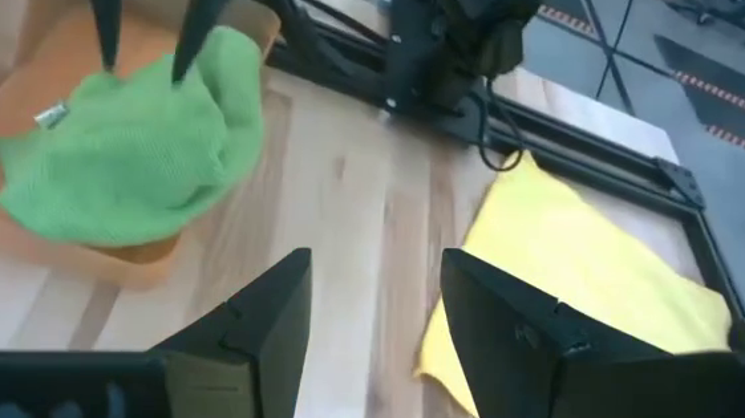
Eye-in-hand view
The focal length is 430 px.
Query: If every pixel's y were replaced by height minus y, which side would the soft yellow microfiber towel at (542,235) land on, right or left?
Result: right
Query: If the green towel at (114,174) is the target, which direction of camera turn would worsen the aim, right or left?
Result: right
